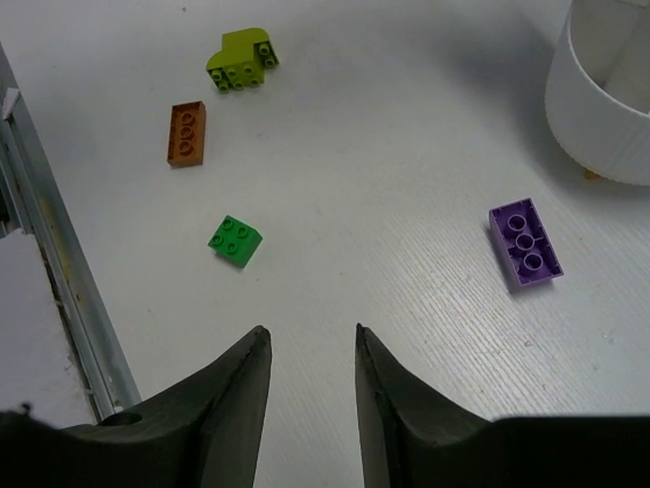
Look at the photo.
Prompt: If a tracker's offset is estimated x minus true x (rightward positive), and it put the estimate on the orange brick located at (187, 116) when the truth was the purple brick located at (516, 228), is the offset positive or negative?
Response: negative

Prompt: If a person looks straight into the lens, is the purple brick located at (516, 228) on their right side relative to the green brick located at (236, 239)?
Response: no

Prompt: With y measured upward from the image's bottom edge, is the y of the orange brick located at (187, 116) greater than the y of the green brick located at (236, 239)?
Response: yes

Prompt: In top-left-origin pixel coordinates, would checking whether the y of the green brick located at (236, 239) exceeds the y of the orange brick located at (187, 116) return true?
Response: yes

